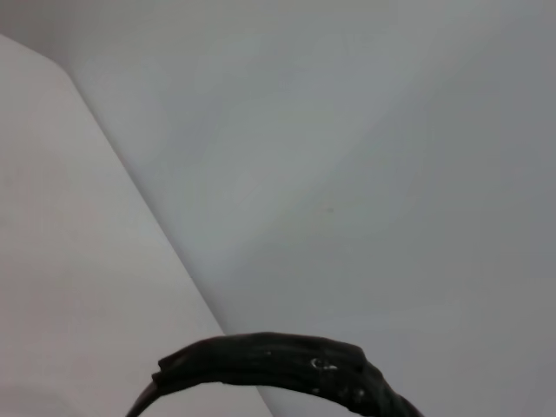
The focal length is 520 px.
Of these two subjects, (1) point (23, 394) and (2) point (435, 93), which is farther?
(2) point (435, 93)

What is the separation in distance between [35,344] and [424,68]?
15.08 inches

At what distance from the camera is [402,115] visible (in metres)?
0.48

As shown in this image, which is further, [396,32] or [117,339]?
[396,32]

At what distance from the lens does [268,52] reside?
1.879ft

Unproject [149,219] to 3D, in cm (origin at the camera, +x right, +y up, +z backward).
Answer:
(-15.1, -1.1, -59.2)

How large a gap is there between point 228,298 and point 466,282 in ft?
0.78

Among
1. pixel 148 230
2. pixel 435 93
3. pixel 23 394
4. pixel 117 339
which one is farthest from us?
pixel 148 230

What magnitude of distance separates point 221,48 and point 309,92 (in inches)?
5.49

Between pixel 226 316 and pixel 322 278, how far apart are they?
0.378 ft

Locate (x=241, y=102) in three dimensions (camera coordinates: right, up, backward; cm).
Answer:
(-4.7, 11.9, -58.1)

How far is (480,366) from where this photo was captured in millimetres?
414

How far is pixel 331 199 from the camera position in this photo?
1.653ft

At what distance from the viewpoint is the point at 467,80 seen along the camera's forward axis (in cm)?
45.6

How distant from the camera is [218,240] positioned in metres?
0.56

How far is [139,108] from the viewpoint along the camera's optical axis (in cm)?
66.4

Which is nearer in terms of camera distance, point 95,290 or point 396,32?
point 95,290

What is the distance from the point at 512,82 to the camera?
1.430ft

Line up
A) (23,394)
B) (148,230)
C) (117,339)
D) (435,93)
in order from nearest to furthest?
(23,394)
(117,339)
(435,93)
(148,230)

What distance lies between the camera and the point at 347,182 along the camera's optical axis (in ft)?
1.64

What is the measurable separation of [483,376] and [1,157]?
45.0 cm

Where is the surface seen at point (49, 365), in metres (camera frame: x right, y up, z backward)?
(-0.150, -0.100, -0.340)

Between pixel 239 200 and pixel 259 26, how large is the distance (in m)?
0.20
